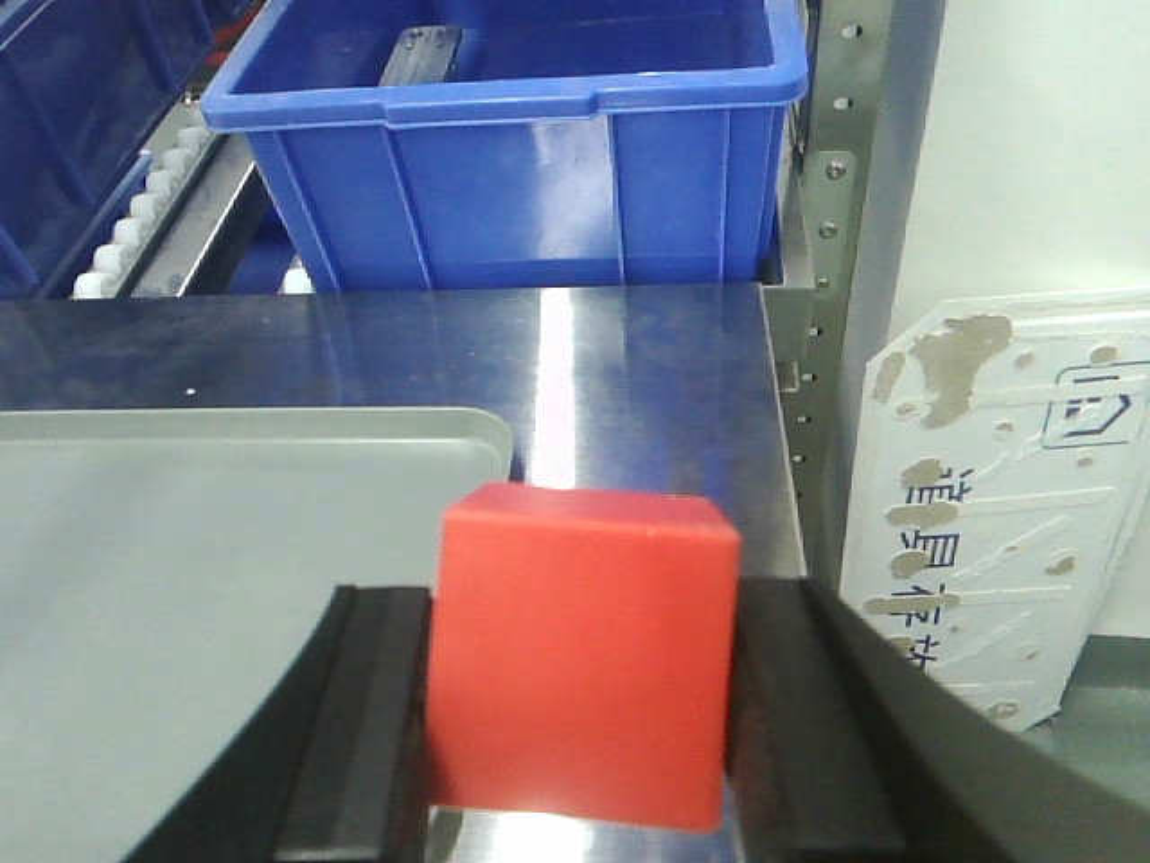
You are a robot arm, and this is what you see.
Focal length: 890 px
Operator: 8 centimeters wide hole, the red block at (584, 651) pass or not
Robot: Yep.
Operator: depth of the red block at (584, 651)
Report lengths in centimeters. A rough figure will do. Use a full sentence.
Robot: The range from the camera to the red block at (584, 651) is 10 centimeters.
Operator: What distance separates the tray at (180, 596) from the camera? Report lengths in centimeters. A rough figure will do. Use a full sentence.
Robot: From the lens, the tray at (180, 596) is about 41 centimeters away.
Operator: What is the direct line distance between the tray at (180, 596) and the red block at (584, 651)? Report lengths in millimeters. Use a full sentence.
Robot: In the real scene, the tray at (180, 596) and the red block at (584, 651) are separated by 364 millimeters, point to point.
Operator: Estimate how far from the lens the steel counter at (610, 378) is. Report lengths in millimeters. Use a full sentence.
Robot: Seen from the camera, the steel counter at (610, 378) lies at a depth of 516 millimeters.
